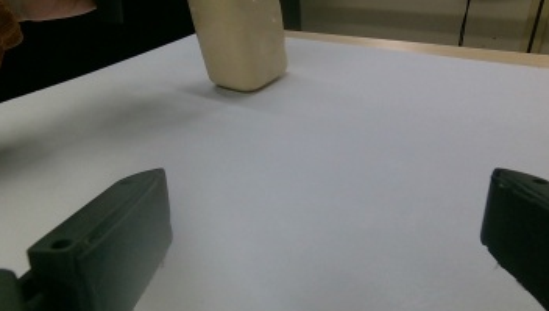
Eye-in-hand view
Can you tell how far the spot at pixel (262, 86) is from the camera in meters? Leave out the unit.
0.417
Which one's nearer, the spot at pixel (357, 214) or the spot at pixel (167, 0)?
spot at pixel (357, 214)
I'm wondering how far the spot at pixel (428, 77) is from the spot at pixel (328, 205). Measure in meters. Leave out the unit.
0.229
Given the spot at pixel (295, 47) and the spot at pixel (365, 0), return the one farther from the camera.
spot at pixel (365, 0)
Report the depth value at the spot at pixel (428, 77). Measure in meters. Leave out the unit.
0.368
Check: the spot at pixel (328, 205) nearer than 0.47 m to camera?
yes
